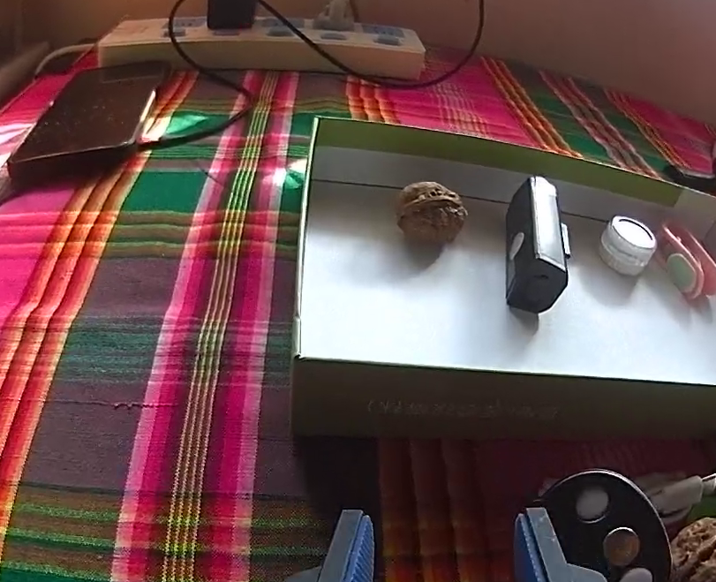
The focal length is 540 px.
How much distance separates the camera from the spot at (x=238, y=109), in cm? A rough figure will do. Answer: Approx. 33 cm.
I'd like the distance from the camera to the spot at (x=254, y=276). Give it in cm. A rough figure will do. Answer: Approx. 21 cm.
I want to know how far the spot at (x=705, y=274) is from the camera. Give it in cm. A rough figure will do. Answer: Approx. 25 cm.
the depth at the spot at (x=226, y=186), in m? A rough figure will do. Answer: Approx. 0.25 m.
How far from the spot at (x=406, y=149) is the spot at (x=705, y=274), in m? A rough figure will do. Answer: Approx. 0.17 m.
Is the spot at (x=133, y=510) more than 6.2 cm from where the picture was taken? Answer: Yes.
